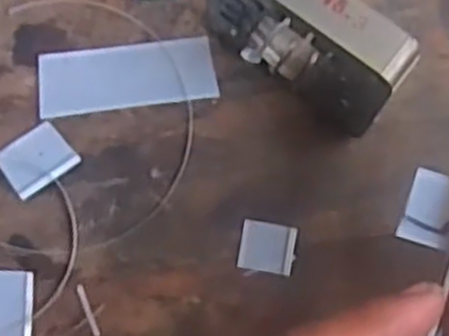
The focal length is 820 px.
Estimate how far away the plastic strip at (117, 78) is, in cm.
32.7
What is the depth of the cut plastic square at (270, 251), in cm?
31.3
